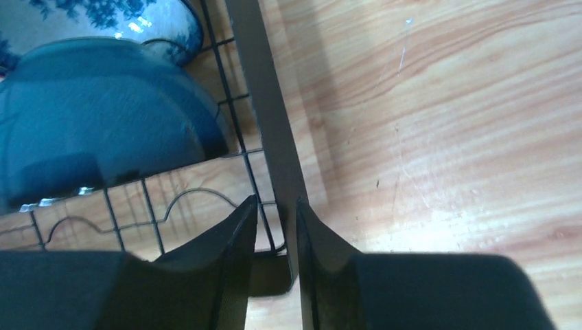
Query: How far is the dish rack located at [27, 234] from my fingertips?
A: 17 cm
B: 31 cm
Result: B
